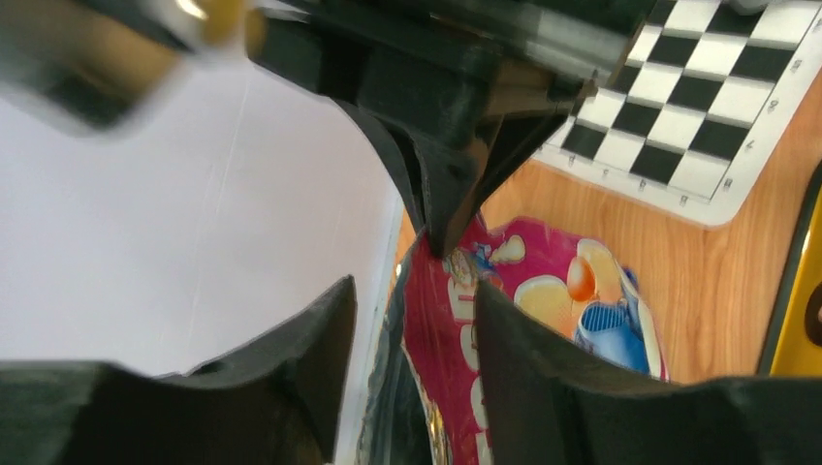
Distance, please: fingertips to the foil-lined bag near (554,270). Measure in cm. Answer: 11.3 centimetres
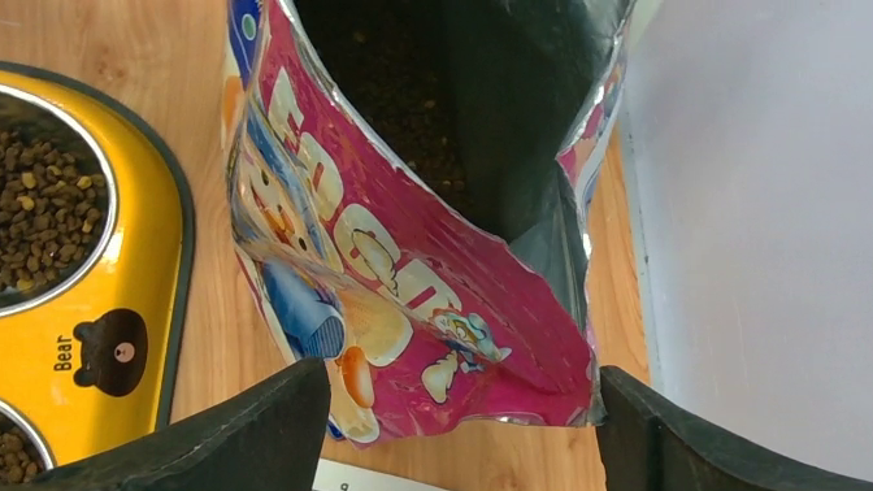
Distance, please: fingertips to the foil-lined bag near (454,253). Measure in cm. Answer: 3.4 centimetres
